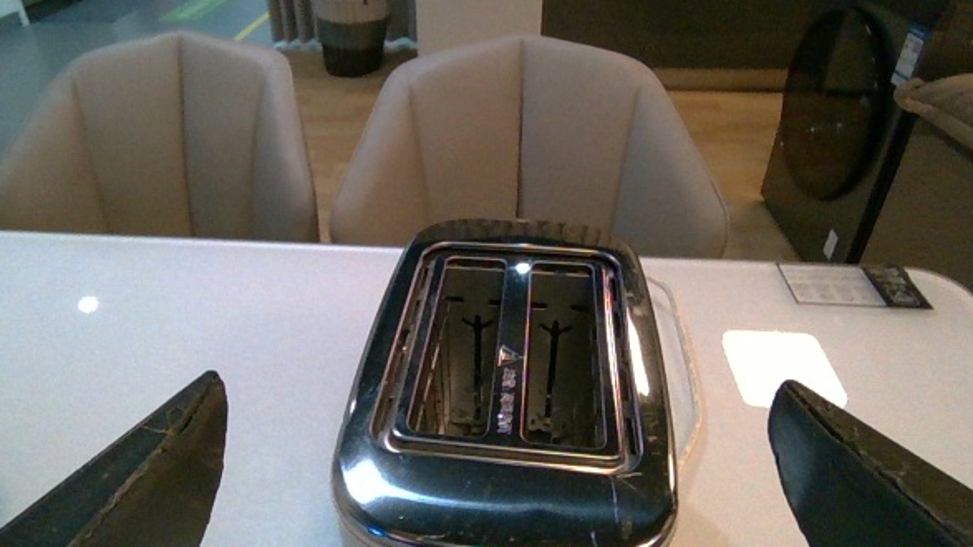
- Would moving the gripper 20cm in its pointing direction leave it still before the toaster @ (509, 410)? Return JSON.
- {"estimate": false}
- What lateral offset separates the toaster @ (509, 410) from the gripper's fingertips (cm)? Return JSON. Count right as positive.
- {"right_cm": 2.3}
